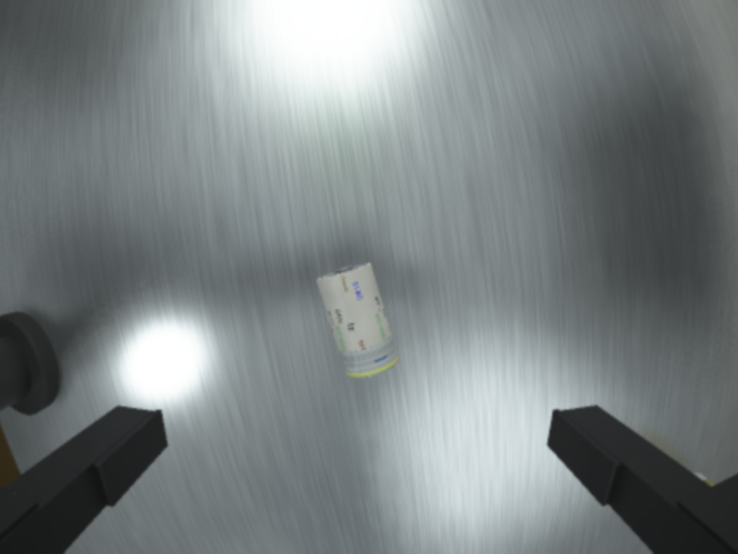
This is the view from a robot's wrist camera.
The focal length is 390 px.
**Question:** Sideways and up-down adjustment to point the claw at the battery, in cm?
**Answer:** 0.1 centimeters to the right, 0.9 centimeters up

**Question:** Where's point (617, 197) relative to the claw, left or right?
**Answer:** Right

**Question:** Say whether point (375, 297) is less than 20 centimeters from the pincer tips.
**Answer:** Yes

**Question:** Say the move that gets the fingers lined up with point (346, 219). (in cm)
**Answer:** 0.6 centimeters to the left, 6.6 centimeters up

**Question:** The battery — depth, in cm?
**Answer:** 21.0 centimeters

